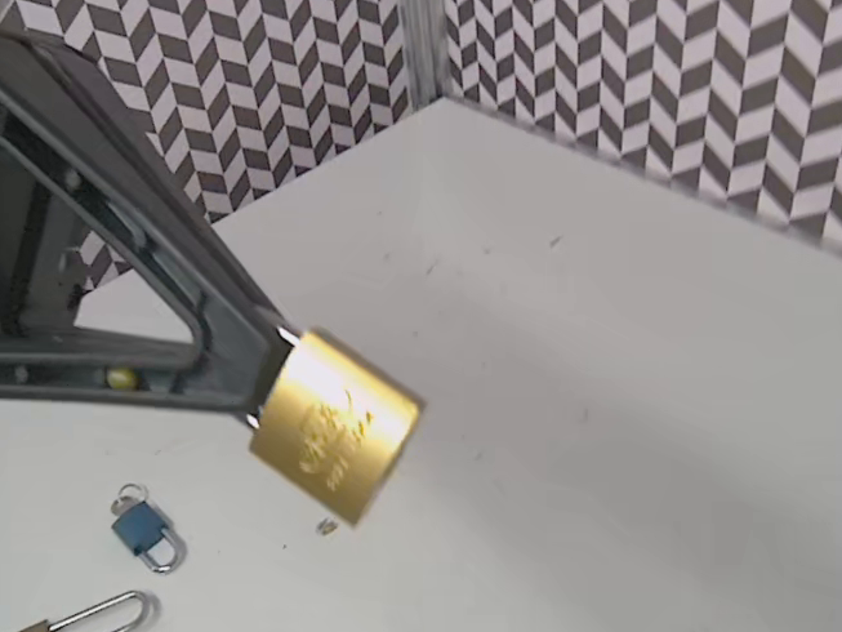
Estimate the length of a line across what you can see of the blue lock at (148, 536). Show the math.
Actual size ≈ 5.6 cm
Opposite edges: (117, 494), (172, 569)
Size in pixels = √((172 - 117)² + (569 - 494)²) = 93 px
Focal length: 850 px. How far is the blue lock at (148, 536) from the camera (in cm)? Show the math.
Distance = focal length × actual size / size in pixels = 850 × 5.6 / 93 = 51.2 cm
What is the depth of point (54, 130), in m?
0.151
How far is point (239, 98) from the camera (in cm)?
79.3
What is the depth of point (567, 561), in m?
0.441
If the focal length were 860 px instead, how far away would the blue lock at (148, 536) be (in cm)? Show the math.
Distance = focal length × actual size / size in pixels = 860 × 5.6 / 93 = 51.8 cm
